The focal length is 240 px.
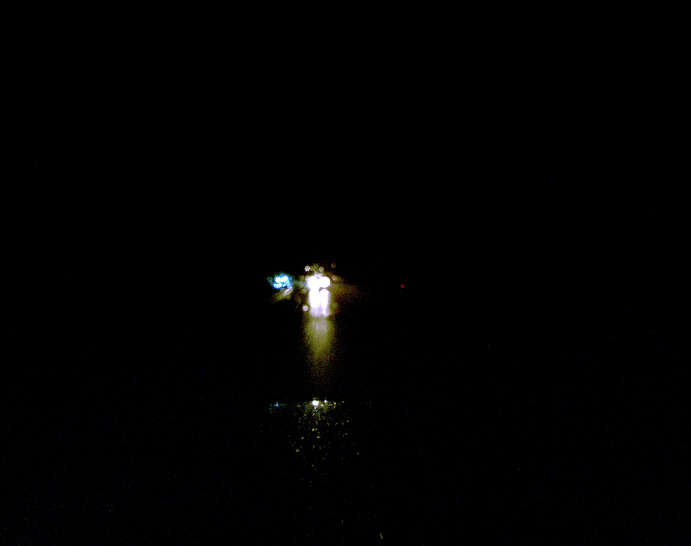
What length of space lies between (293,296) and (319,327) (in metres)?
10.3

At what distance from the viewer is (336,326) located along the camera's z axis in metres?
7.83

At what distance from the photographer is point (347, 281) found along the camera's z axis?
4380 centimetres

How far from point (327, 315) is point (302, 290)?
52.6 feet

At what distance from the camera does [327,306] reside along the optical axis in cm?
1253

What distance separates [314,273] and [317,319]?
51.1 metres

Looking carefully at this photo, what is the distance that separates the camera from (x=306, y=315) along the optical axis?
1025 cm

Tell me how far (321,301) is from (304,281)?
124 ft

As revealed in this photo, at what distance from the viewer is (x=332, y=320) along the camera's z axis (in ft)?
28.9

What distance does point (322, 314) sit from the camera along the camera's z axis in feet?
34.2

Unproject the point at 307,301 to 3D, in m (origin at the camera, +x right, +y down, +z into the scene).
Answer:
(-2.57, 1.64, 15.71)

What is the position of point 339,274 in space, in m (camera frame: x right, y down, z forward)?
(-1.30, -0.13, 43.45)

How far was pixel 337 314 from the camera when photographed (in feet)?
33.3

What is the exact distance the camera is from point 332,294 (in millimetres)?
19703

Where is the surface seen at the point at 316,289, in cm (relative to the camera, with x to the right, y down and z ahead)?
(-350, 162, 2795)

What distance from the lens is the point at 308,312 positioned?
10.9 meters
